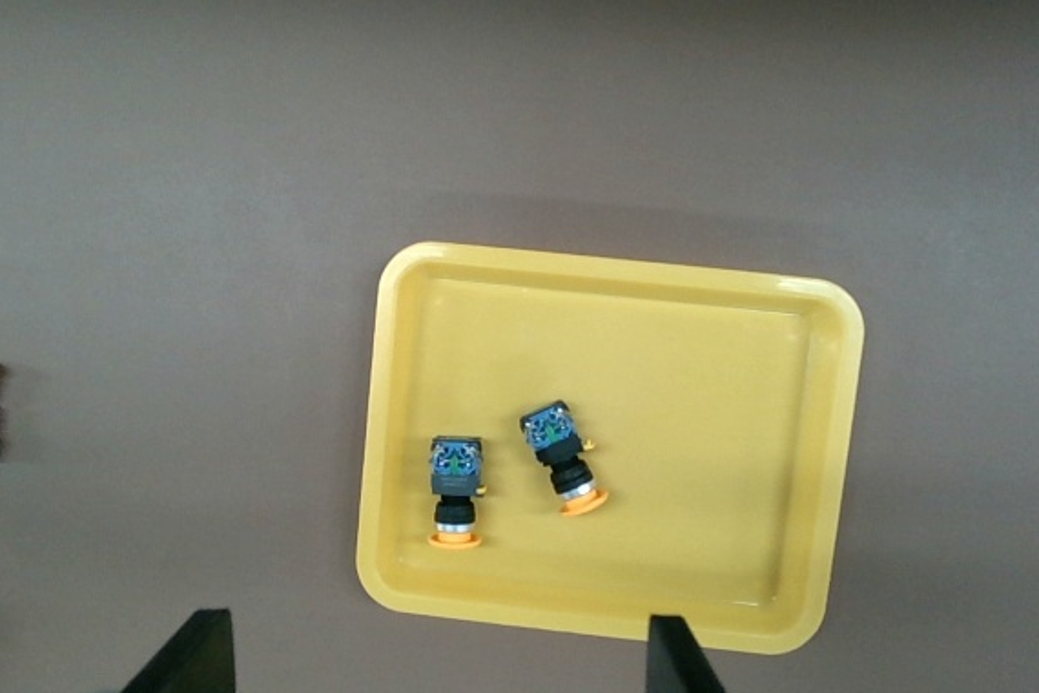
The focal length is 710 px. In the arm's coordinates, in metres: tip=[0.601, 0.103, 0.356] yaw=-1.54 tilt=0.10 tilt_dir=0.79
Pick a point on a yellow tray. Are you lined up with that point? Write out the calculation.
Yellow tray: pixel (706, 380)
Spot straight below the gripper: (511, 436)
Offset right in the picture ≈ 0.141 m
Offset up in the picture ≈ 0.041 m
Picture right, in the arm's axes = (cos(yaw), sin(yaw)) = (cos(-1.54), sin(-1.54)) = (0.031, -1.000)
Picture up, in the arm's axes = (-sin(yaw), cos(yaw)) = (1.000, 0.031)
Move = offset right × picture right + offset up × picture up = 0.141 × (0.031, -1.000) + 0.041 × (1.000, 0.031) = (0.045, -0.140) m
New position = tip + move = (0.601, 0.103) + (0.045, -0.140) = (0.646, -0.037) m
Distance to move = √(0.045² + (-0.140)²) = 0.147 m
Lined up (within 0.02 m)? 0.147 ≥ 0.02, so no
